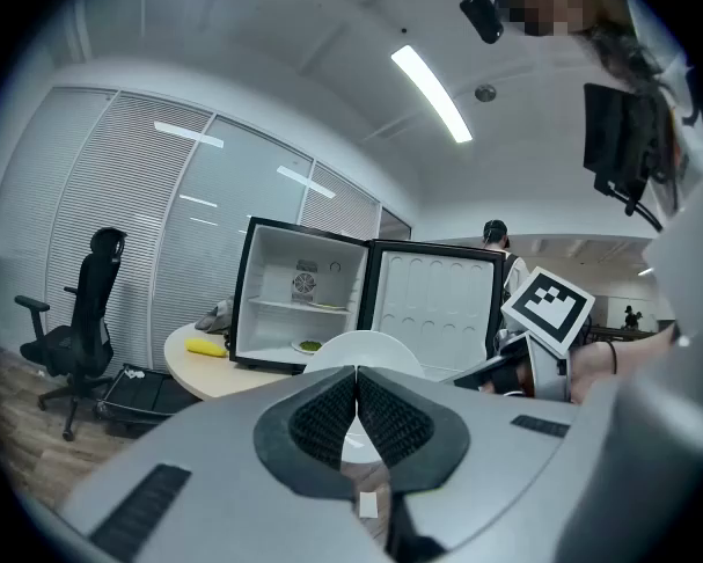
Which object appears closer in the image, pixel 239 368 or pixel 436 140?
pixel 239 368

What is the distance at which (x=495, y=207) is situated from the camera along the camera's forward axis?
209.4 centimetres

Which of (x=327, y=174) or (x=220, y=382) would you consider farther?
(x=327, y=174)

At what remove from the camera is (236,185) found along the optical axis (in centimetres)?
123.8

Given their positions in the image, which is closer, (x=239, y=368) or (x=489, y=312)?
(x=489, y=312)

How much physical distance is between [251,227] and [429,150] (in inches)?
129.53

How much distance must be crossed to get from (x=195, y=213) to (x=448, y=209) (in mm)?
3369

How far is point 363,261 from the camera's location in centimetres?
59.7

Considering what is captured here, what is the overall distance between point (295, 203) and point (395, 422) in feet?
6.095

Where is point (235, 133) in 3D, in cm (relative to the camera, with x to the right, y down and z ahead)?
(-106.7, -135.3, 113.5)

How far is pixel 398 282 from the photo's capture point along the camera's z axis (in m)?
0.521

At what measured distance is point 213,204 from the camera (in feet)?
3.721

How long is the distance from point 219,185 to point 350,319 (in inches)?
60.13

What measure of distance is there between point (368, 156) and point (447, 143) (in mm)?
1385

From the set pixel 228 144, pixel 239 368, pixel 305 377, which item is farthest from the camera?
pixel 228 144

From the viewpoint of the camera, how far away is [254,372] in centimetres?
48.3

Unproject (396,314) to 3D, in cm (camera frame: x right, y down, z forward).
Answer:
(13.6, 10.0, 51.3)

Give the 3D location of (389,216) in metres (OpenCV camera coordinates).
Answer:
(0.609, -1.044, 2.648)

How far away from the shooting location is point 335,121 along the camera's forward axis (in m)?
1.796

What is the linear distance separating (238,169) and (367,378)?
183.1 cm

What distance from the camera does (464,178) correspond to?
242.5 centimetres

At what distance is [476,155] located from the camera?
2.228 metres

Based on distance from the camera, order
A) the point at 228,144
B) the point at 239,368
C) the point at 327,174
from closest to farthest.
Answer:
the point at 239,368
the point at 228,144
the point at 327,174
